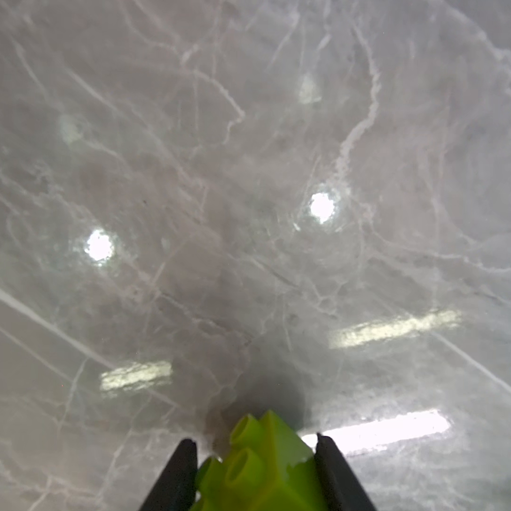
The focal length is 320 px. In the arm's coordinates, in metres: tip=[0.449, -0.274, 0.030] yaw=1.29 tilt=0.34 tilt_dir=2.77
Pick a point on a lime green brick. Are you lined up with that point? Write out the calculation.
Lime green brick: at (263, 491)
Going straight down, the gripper lands at: (257, 433)
Offset right in the picture ≈ 0.000 m
Offset up in the picture ≈ 0.007 m (as if seen from straight overhead; perspective puts the point's pixel below the landing spot)
Picture right, in the arm's axes = (cos(yaw), sin(yaw)) = (cos(1.29), sin(1.29)) = (0.277, 0.961)
Picture up, in the arm's axes = (-sin(yaw), cos(yaw)) = (-0.961, 0.277)
Move = offset right × picture right + offset up × picture up = 0.000 × (0.277, 0.961) + 0.007 × (-0.961, 0.277) = (-0.007, 0.002) m
Goal = tip + move = (0.449, -0.274) + (-0.007, 0.002) = (0.442, -0.272) m
Length of the move = √((-0.007)² + 0.002²) = 0.007 m
Lined up (within 0.02 m)? 0.007 < 0.02, so yes
